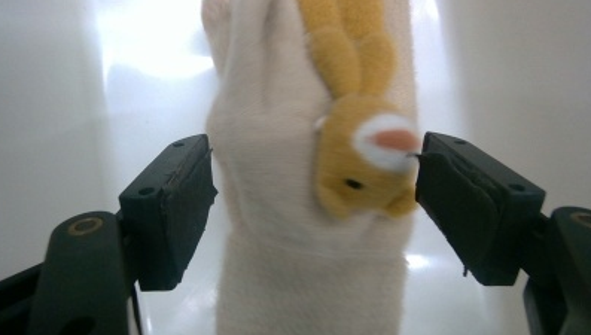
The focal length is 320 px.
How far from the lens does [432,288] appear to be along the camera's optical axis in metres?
0.17

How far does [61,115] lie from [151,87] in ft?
0.15

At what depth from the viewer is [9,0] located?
0.16m

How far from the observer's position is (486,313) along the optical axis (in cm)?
17.3

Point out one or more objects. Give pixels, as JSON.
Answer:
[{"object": "white sock", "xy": [277, 231]}, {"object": "yellow plush animal", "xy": [362, 157]}]

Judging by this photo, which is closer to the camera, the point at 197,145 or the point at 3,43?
the point at 197,145

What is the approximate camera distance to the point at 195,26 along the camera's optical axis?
0.539 ft

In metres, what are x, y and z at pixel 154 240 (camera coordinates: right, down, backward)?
(-0.031, 0.016, -0.072)

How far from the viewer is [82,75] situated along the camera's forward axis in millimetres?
158

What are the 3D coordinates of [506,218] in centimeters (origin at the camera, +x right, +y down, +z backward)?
(4.7, 1.1, -7.1)

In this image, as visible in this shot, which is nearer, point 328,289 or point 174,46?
point 328,289

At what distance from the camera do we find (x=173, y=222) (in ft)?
0.24

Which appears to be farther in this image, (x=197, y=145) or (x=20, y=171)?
(x=20, y=171)

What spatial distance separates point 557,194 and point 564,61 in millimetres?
74

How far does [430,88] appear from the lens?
0.563 feet

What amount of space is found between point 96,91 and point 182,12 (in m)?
0.06

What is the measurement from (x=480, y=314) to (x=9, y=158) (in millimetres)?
251

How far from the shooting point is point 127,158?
15.8 centimetres
